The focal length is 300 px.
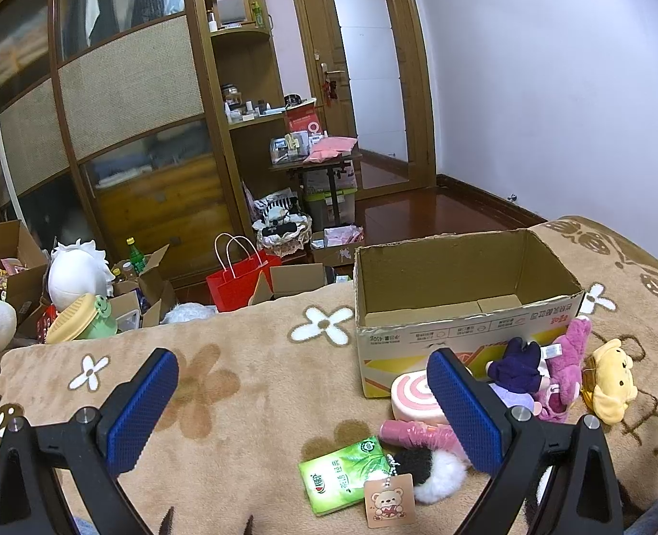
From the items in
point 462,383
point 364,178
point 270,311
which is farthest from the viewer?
point 364,178

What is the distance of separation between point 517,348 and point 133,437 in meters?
0.287

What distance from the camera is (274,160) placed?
125.5 cm

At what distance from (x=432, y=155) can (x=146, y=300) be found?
2.134m

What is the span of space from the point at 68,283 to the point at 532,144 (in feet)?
7.013

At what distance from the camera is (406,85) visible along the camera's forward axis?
1.778 m

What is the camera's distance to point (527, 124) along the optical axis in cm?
123.8

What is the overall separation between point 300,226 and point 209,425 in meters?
1.087

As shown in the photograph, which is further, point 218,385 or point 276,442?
point 218,385

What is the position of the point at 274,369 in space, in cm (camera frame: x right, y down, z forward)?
(-6.7, 12.9, 35.2)

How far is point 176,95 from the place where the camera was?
937 mm

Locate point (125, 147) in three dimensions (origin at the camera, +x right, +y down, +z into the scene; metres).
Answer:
(-0.919, -0.556, 1.037)

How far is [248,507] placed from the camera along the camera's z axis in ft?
0.654

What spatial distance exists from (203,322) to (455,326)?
1.219ft

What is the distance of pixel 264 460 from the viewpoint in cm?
24.5

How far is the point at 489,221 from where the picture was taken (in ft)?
5.467

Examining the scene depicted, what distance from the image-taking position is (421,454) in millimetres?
202

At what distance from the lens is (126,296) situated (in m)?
0.766

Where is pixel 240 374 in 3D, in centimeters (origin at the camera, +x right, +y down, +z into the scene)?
(-11.1, 13.7, 34.8)

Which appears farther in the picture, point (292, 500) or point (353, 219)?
point (353, 219)

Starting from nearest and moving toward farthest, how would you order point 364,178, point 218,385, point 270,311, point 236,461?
1. point 236,461
2. point 218,385
3. point 270,311
4. point 364,178

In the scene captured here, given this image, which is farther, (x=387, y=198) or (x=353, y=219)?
(x=387, y=198)

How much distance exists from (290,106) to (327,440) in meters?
1.663
